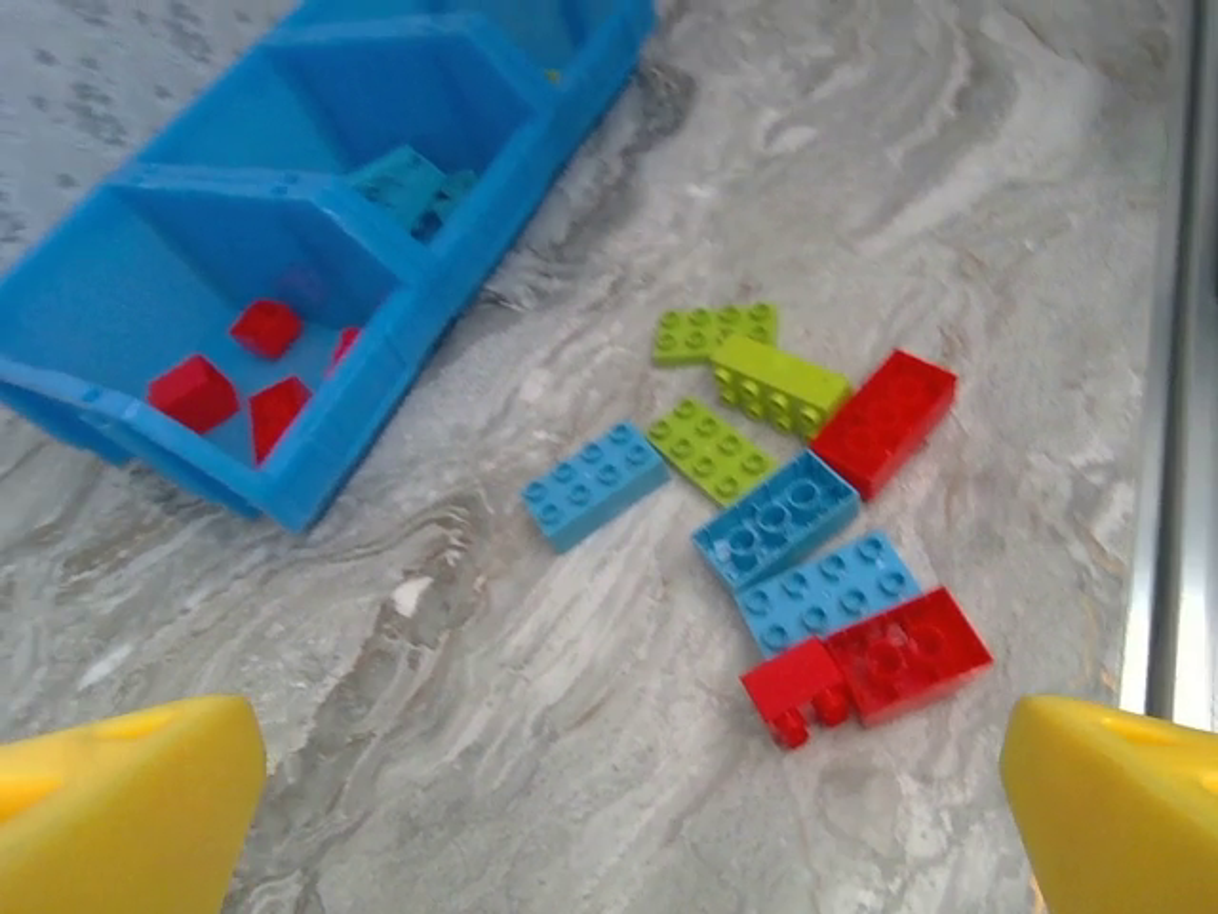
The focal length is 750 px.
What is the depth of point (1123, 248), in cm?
35.8
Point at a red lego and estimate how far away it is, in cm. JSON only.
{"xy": [903, 400], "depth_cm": 31.9}
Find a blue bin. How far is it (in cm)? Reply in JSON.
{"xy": [238, 208], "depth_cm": 41.9}
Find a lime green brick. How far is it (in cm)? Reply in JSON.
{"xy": [708, 452], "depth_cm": 34.8}
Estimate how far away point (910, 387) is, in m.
0.321
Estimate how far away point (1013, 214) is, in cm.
39.0
